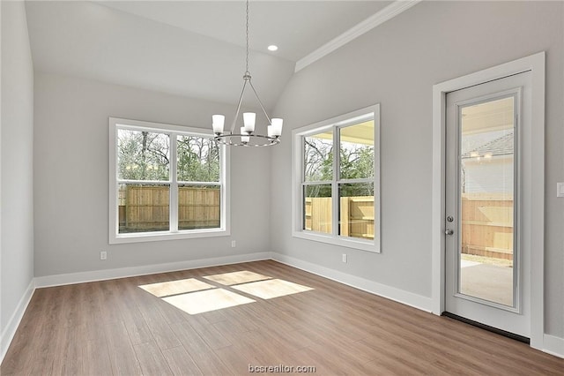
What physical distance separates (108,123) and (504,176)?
16.5 feet

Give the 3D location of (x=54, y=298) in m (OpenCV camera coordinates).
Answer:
(-2.73, 1.33, 3.85)

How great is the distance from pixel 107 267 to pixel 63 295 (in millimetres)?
792

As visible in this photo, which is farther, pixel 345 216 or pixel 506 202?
pixel 345 216

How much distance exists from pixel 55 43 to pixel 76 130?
1.12 m

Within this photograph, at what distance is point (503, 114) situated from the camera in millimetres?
2928

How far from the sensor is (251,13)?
396 centimetres

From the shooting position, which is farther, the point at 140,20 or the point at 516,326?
the point at 140,20

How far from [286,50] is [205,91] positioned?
59.7 inches

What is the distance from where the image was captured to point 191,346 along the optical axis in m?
2.66

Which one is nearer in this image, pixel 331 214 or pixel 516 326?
pixel 516 326

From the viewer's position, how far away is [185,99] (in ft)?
17.9

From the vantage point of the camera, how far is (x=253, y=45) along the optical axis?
4801mm

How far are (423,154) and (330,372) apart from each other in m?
2.41

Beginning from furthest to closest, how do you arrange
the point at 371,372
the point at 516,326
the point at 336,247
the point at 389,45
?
the point at 336,247
the point at 389,45
the point at 516,326
the point at 371,372

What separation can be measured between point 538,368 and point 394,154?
2.36 metres

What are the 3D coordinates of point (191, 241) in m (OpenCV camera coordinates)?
(-1.54, 0.91, 5.49)

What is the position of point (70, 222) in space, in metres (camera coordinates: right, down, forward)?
(-2.96, 0.49, 4.49)

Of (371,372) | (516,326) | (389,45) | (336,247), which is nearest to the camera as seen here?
(371,372)

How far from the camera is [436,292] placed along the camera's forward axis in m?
3.34

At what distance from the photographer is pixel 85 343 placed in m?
2.70

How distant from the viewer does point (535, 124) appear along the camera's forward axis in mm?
2637

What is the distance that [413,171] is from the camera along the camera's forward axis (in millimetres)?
3639
